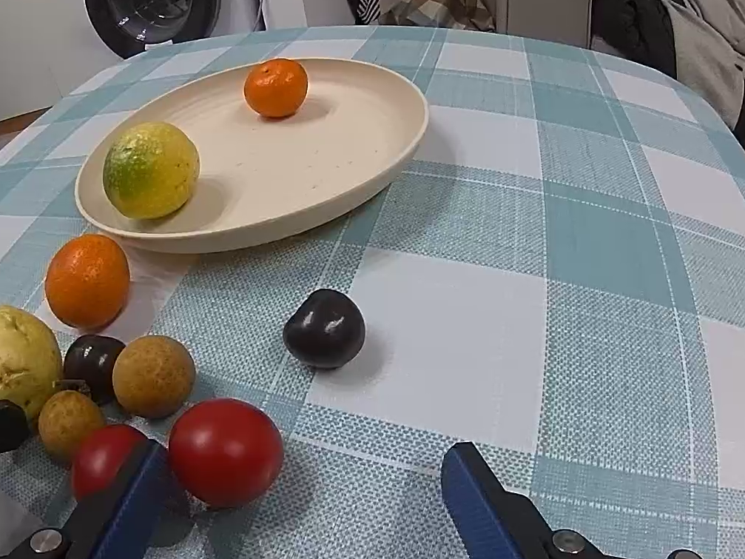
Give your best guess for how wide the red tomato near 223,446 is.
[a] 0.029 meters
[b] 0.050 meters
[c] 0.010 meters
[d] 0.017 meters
[a] 0.029 meters
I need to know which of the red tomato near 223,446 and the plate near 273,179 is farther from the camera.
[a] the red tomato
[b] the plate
[b] the plate
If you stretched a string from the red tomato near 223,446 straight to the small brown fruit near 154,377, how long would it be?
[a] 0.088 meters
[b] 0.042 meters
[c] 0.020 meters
[b] 0.042 meters
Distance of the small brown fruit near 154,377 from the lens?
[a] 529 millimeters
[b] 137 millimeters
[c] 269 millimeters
[b] 137 millimeters
